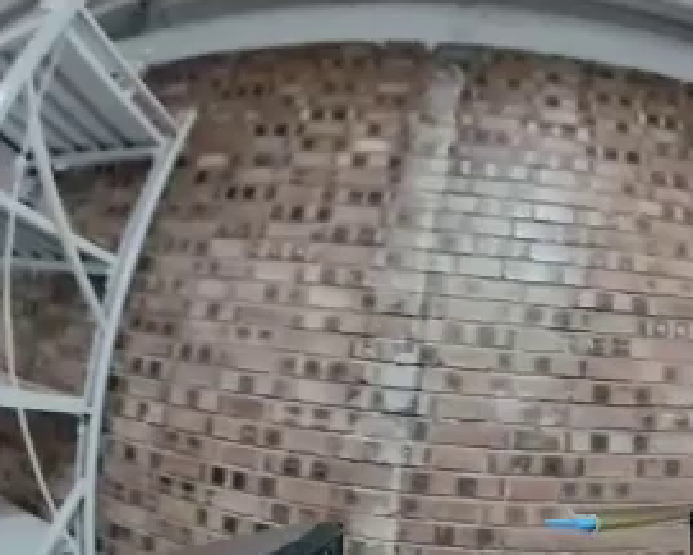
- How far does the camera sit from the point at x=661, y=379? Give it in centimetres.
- 70.1cm.
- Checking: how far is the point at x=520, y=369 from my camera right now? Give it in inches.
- 32.7in.
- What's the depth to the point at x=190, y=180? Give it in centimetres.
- 136.1cm.
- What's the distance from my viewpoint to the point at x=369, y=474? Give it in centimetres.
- 86.1cm.
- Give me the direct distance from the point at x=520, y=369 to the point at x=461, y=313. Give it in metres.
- 0.202m.
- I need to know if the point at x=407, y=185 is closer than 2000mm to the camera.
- Yes.
